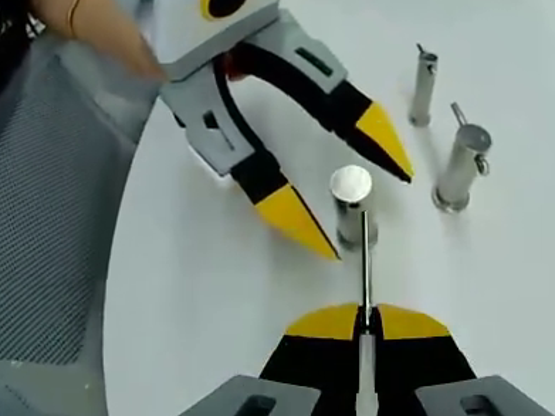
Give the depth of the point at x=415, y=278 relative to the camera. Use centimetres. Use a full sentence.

The z-distance from the camera to the point at x=415, y=278 is 16.1 cm.

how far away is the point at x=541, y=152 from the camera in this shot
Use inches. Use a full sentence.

The depth of the point at x=541, y=152 is 6.5 in.

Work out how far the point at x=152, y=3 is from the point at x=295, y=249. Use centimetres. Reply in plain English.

Straight-line distance, the point at x=152, y=3 to the point at x=295, y=249: 16.4 cm.

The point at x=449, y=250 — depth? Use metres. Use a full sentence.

The point at x=449, y=250 is at a depth of 0.162 m.

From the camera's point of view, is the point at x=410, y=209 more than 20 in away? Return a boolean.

false

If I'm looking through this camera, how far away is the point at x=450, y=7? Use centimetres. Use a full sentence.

The camera sees the point at x=450, y=7 at a depth of 28.4 cm.

